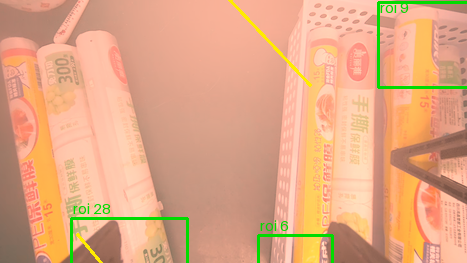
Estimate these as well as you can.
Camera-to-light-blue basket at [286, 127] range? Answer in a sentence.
The camera is 27.1 cm from the light-blue basket at [286, 127].
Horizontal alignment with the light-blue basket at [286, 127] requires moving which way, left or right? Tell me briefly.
right
